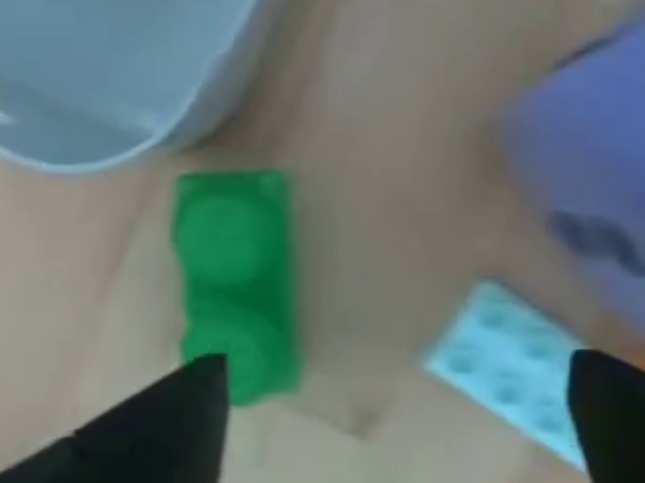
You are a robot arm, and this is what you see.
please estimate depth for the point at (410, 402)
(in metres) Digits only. 0.201
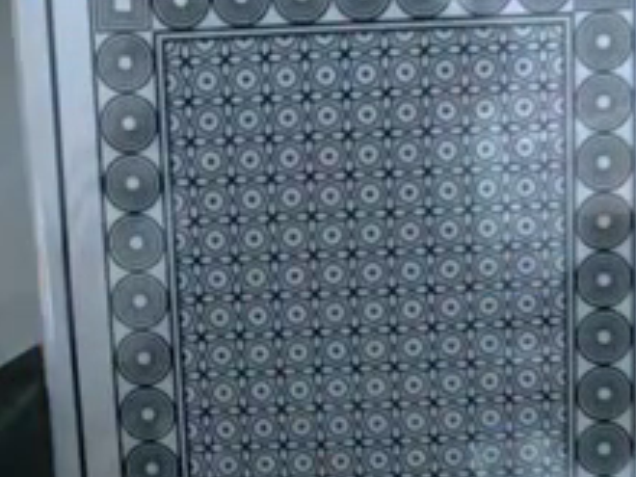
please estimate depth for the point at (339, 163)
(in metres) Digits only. 0.087
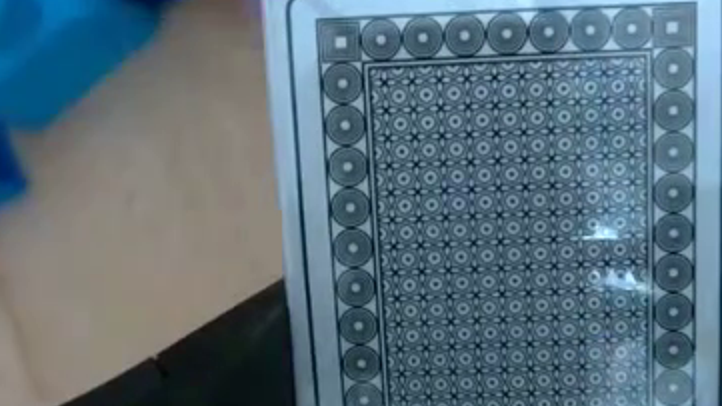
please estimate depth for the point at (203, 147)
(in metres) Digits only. 0.247
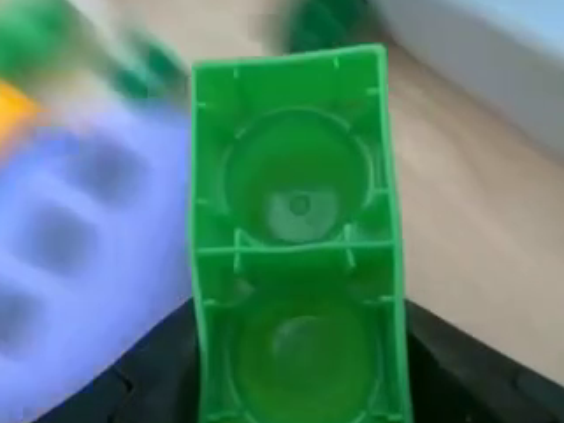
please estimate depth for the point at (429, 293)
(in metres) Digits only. 0.181
